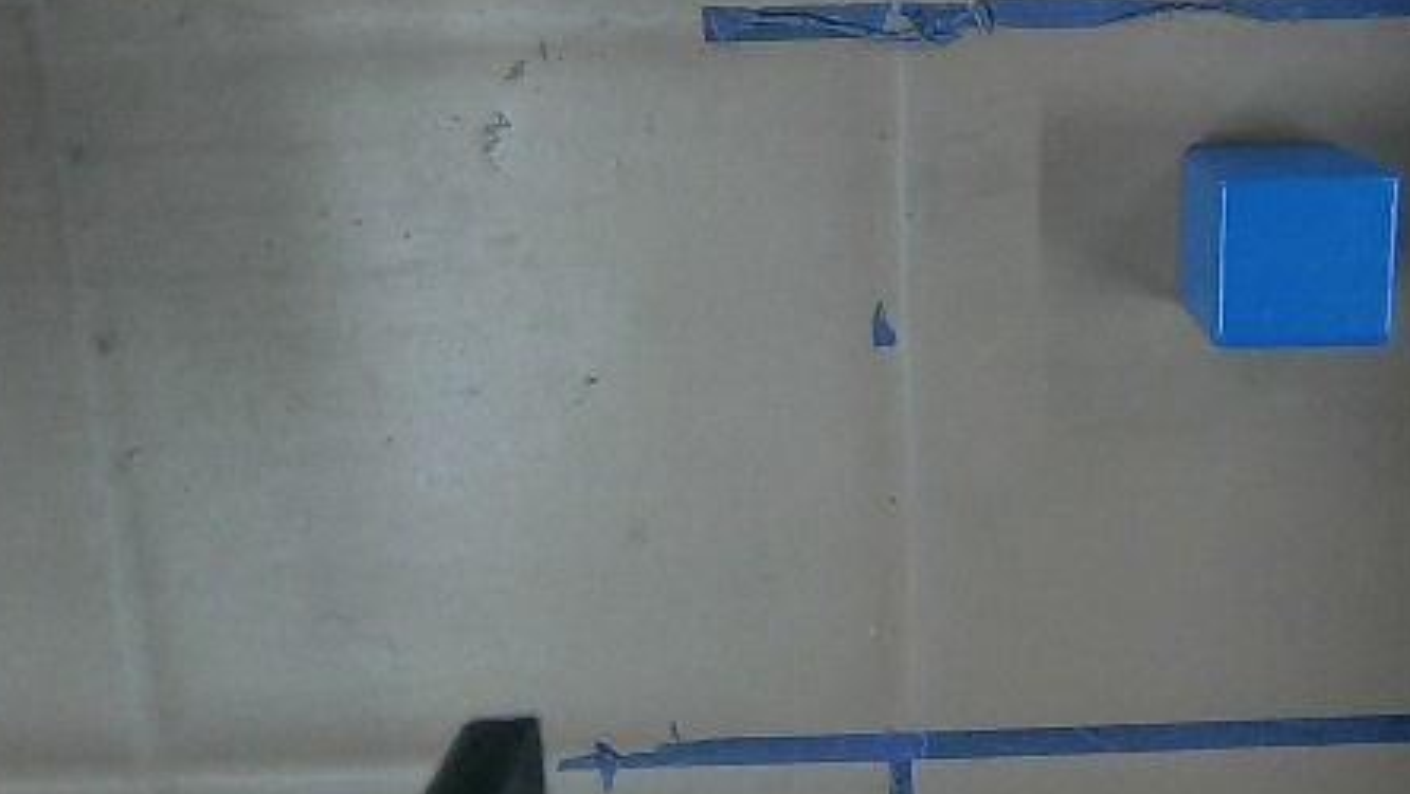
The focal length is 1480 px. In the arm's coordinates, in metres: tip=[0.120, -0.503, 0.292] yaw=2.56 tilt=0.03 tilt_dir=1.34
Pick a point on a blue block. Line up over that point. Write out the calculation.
Blue block: at (1290, 227)
Spot straight below the gripper: (908, 268)
Gap right in the picture: about 0.103 m
Gap up in the picture: about 0.018 m
Picture right, in the arm's axes = (cos(yaw), sin(yaw)) = (cos(2.56), sin(2.56)) = (-0.836, 0.549)
Picture up, in the arm's axes = (-sin(yaw), cos(yaw)) = (-0.549, -0.836)
Move = gap right * picture right + gap up * picture up = 0.103 * (-0.836, 0.549) + 0.018 * (-0.549, -0.836) = (-0.096, 0.041) m
Goal = tip + move = (0.120, -0.503) + (-0.096, 0.041) = (0.024, -0.462) m
Length of the move = sqrt((-0.096)^2 + 0.041^2) = 0.104 m
Already lined up (within 0.02 m)? 0.104 >= 0.02, so no
